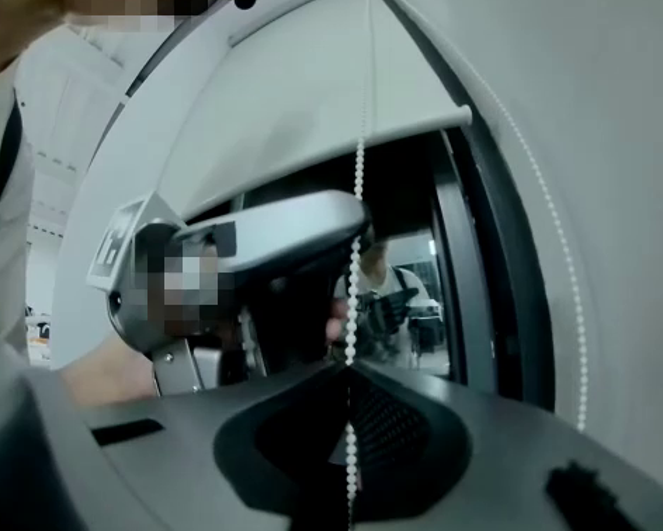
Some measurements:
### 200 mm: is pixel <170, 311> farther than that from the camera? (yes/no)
No.

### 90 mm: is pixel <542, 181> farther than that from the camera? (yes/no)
Yes.

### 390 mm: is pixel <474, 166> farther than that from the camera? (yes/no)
No.

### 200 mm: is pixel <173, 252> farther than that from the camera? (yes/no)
No.

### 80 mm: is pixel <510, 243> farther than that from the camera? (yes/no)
Yes.

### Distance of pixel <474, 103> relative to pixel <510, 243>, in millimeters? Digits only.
202

